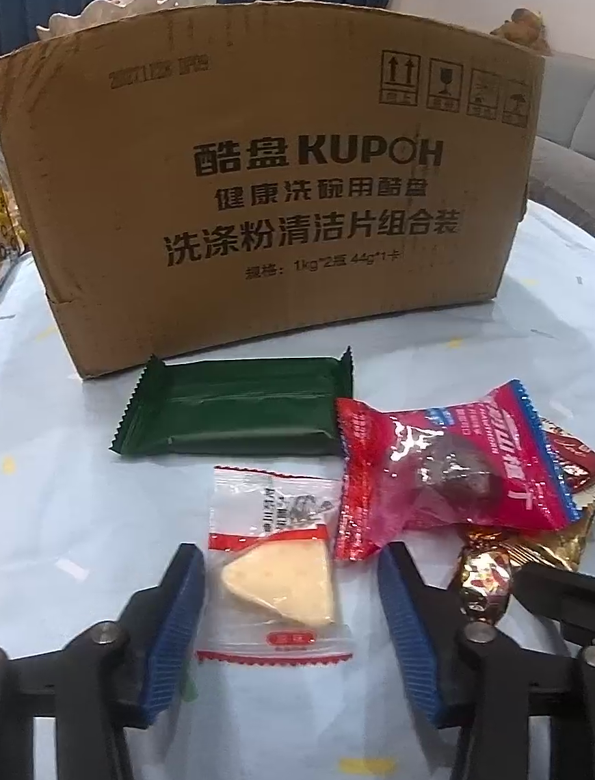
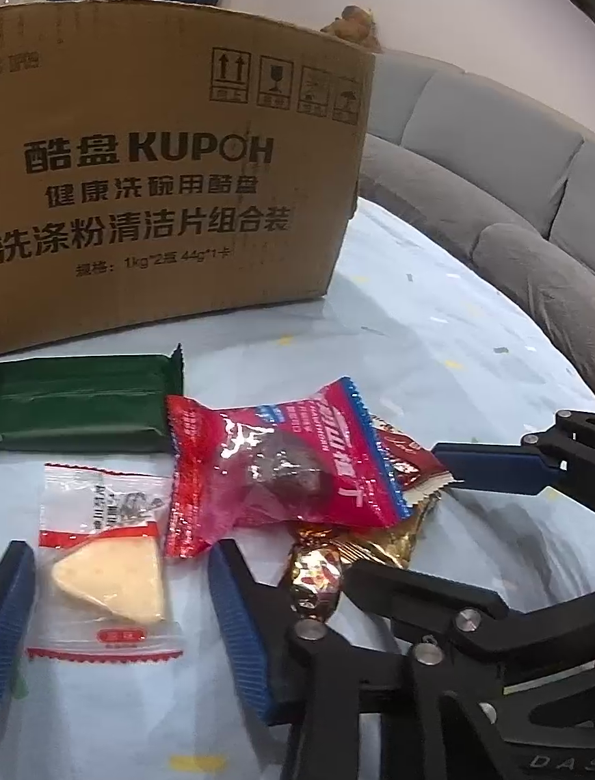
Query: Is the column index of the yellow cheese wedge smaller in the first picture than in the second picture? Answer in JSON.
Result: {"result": "no"}
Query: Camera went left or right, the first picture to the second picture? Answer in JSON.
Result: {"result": "right"}
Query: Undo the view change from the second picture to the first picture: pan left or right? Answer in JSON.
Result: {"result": "right"}
